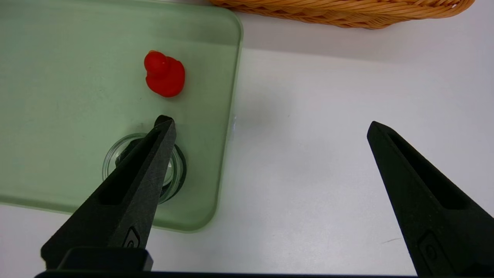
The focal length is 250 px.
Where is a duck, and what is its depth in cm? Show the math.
Location: (164, 74)
Opposite edges: (155, 92), (170, 57)
Apparent span = √((170 − 155)² + (92 − 57)²) = 38 px
Real span ≈ 4.3 cm
Distance = focal length × real span / apparent span = 250 × 4.3 / 38 = 28.3 cm
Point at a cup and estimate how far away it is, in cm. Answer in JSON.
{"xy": [177, 166], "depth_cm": 25.4}
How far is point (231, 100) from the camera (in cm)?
30.1
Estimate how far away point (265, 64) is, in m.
0.309
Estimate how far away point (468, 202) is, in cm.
7.3
